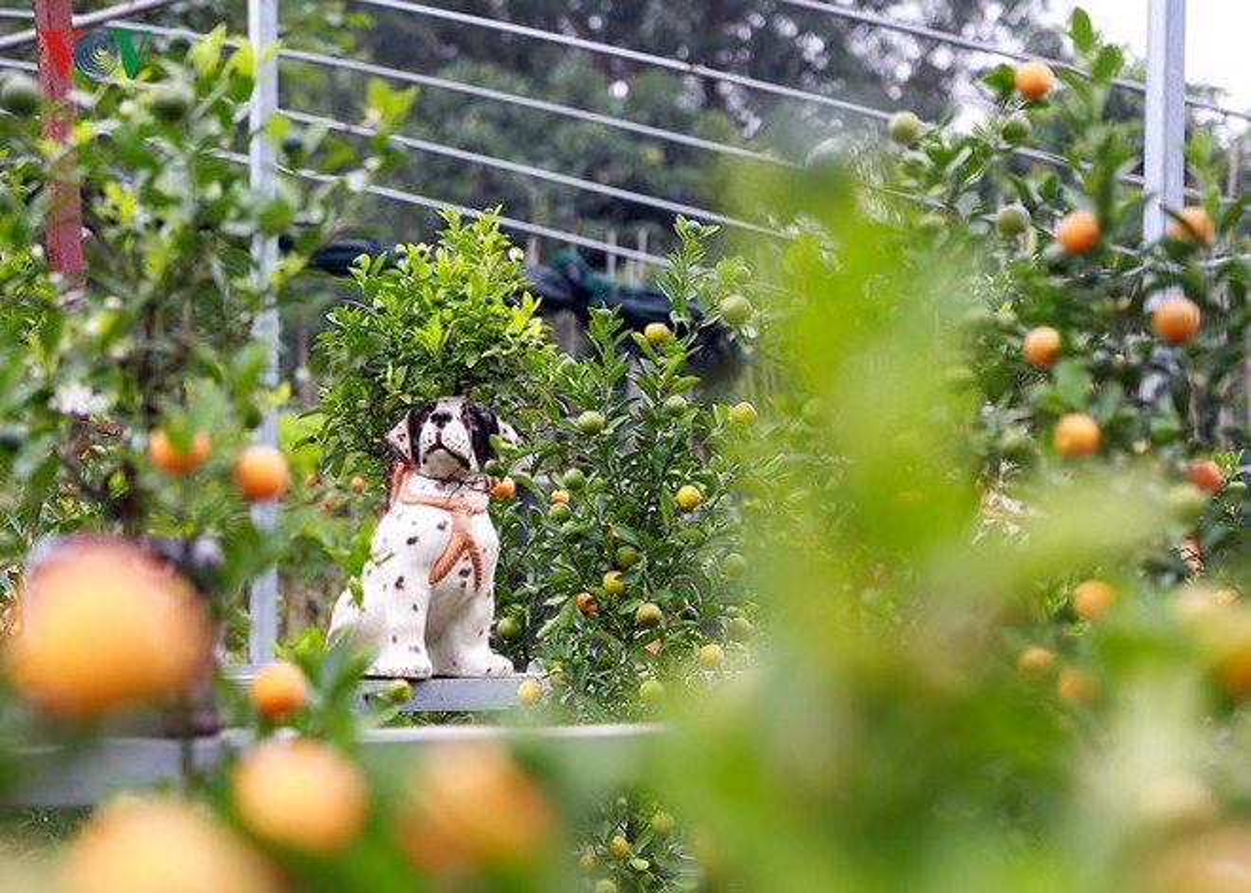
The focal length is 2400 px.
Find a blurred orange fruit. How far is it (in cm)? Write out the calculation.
Pixel: (472, 810)
Edge pixels: (397, 812), (550, 808)
Apparent size = sqrt((550 - 397)^2 + (812 - 808)^2) = 153 px
Actual size ≈ 4.0 cm
Depth = focal length * actual size / apparent size = 2400 * 4.0 / 153 = 62.7 cm
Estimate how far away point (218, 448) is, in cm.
76.1
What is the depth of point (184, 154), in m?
0.80
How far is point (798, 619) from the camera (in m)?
0.62
